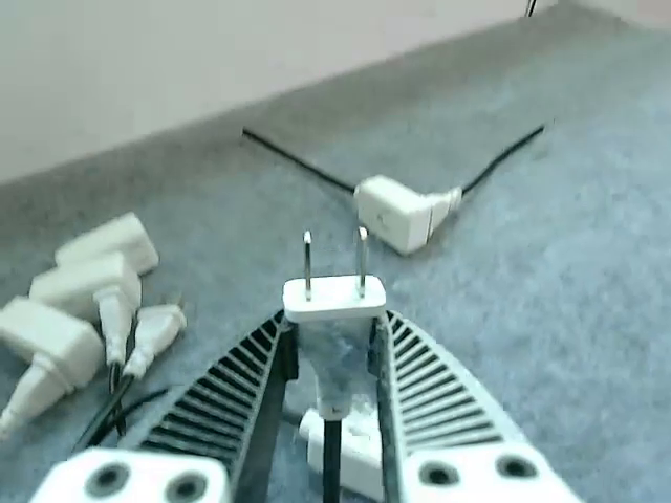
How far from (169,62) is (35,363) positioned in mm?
279

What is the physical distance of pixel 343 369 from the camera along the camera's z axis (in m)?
0.120

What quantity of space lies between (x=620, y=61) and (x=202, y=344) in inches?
19.40

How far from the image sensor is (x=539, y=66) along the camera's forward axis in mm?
481

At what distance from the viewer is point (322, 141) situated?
1.289 ft

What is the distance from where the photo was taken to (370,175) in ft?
1.154

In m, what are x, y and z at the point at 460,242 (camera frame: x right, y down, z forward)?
(0.077, -0.005, 0.290)

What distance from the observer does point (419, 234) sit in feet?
0.914

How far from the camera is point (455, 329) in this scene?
0.790 ft

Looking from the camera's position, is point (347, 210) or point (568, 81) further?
point (568, 81)

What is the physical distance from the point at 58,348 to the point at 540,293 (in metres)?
0.239

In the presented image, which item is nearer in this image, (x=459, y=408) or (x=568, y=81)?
(x=459, y=408)

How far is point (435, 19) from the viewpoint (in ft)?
1.711

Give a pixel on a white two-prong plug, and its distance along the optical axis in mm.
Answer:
[333, 296], 114 mm

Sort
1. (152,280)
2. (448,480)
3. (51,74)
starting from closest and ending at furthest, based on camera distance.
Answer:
(448,480), (152,280), (51,74)

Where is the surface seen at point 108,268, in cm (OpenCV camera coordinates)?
(-11.8, 1.0, 24.7)

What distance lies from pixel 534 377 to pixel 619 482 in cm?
5.1

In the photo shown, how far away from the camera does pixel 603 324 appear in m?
0.239
